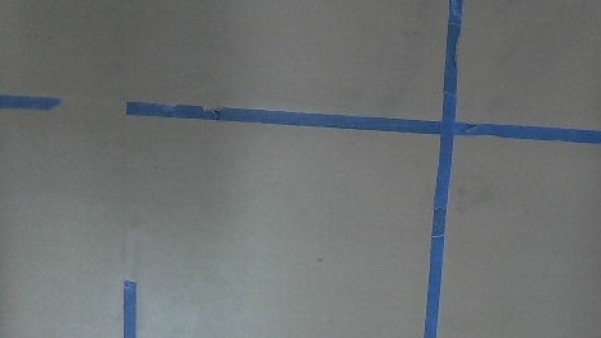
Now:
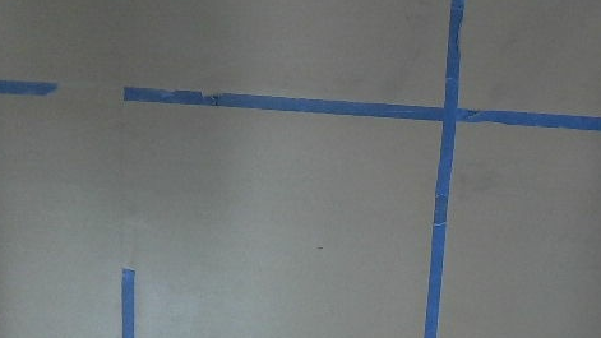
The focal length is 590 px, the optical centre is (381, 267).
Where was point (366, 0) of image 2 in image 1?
[365, 16]
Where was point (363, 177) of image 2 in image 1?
[362, 190]
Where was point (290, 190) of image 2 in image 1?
[290, 203]
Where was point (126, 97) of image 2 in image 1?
[129, 112]
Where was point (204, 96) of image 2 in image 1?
[205, 110]
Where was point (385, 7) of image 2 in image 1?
[384, 22]
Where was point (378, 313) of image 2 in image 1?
[377, 324]
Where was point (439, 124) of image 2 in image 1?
[437, 137]
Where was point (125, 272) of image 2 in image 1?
[127, 284]
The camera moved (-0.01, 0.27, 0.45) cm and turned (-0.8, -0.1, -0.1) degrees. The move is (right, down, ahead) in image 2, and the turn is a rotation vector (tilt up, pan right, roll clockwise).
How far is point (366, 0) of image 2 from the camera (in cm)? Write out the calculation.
In image 1: (365, 16)
Lens distortion: small
With the camera's turn undone = (365, 16) rotated by (0.8, 0.1, 0.1) degrees = (366, 6)
Parallax in y = 6 - 0 = 6 px, too small to triangulate
Depth ≈ 43.7 cm
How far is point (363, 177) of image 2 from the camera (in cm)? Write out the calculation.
In image 1: (362, 190)
Lens distortion: small
With the camera's turn undone = (362, 190) rotated by (0.8, 0.1, 0.1) degrees = (363, 182)
Parallax in y = 182 - 177 = 5 px, too small to triangulate
Depth ≈ 45.9 cm
